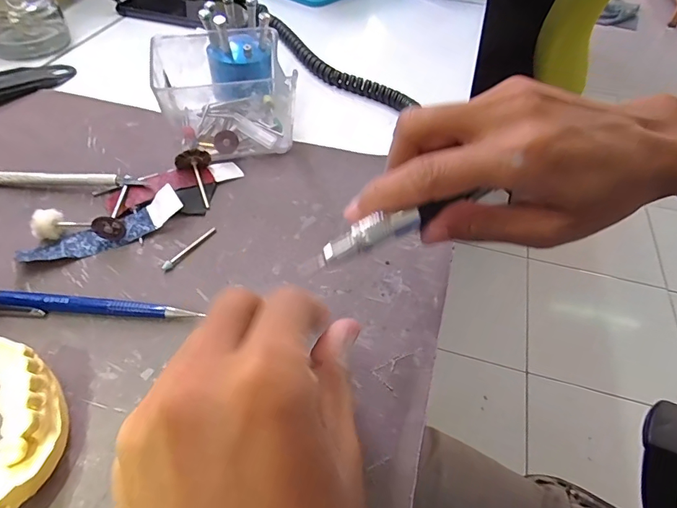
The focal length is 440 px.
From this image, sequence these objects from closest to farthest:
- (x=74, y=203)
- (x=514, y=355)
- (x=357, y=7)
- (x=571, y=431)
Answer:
(x=74, y=203), (x=357, y=7), (x=571, y=431), (x=514, y=355)

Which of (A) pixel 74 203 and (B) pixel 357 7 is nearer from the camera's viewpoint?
(A) pixel 74 203

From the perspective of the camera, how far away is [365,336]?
234 mm

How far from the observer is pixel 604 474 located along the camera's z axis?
94.0 cm

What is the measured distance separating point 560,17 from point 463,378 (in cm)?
98.0

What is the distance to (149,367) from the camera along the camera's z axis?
0.706ft

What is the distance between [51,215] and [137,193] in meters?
0.051

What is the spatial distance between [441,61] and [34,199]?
1.758ft

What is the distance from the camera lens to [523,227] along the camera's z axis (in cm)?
20.7

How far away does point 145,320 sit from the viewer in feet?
0.760

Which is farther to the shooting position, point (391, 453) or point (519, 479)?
point (519, 479)

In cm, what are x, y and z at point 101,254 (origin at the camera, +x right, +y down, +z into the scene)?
(-14.2, 0.0, 26.1)

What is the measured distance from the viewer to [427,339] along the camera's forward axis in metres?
0.235

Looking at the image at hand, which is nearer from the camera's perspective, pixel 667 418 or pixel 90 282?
pixel 90 282

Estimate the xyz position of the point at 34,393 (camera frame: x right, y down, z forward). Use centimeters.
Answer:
(-12.3, 5.7, 17.7)

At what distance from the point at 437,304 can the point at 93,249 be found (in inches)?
8.16

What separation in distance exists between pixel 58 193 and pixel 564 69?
1463mm

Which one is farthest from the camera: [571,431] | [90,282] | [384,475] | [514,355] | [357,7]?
[514,355]

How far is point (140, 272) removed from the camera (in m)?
0.255

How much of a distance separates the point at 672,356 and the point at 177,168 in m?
1.590

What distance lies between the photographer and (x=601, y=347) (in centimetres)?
139.8

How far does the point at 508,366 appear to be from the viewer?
109.8 centimetres

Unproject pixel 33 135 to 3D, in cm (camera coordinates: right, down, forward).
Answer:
(-23.7, -9.2, 33.9)
